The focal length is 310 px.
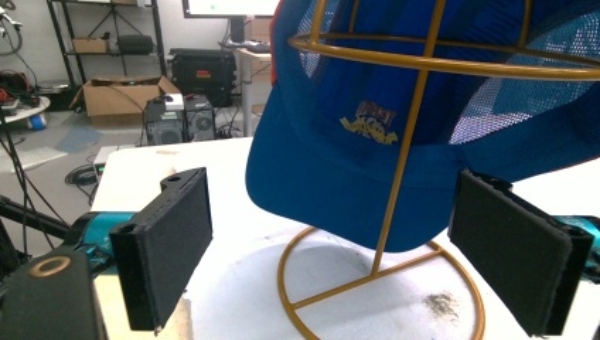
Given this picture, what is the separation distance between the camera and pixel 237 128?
7.650 feet

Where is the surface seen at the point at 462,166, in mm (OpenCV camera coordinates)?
(109, -2, 207)

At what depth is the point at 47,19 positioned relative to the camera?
95.74 inches

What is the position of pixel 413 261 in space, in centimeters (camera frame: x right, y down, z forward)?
(10.1, 8.1, 27.2)

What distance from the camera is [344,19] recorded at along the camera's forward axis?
0.203 meters

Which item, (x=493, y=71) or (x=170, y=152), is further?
(x=170, y=152)

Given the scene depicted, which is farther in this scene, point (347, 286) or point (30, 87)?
point (30, 87)

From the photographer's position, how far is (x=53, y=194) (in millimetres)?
1498

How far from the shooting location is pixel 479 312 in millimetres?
226

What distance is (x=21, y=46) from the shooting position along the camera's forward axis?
2.454 meters

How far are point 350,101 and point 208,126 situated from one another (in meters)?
1.592

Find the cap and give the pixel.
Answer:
[367,133]

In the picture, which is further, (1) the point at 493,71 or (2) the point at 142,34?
(2) the point at 142,34

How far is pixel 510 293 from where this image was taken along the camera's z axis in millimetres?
75

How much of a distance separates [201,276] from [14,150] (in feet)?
2.827

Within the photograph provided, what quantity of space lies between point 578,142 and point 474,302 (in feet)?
0.460

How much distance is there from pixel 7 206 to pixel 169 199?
1.250 m

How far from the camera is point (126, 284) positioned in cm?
6.3
